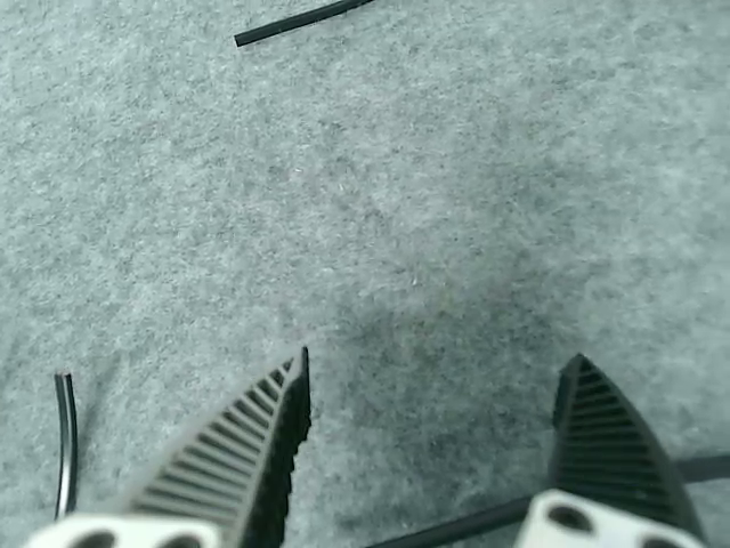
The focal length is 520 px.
- Can you tell how far the point at (475, 515) is from the camera?
- 13.5 cm from the camera.
- The point at (79, 282) vs the point at (565, 167): how much deeper into the scene is the first?
- 2.7 cm.
- Which one is farther, camera-wise: the point at (524, 290) or the point at (169, 248)?
- Farther: the point at (169, 248)
- Find the distance between the point at (388, 214) and the camera.
- I'd say 15.6 cm.
- So is the point at (54, 381) further from the camera than 30 cm, would you say?
- no
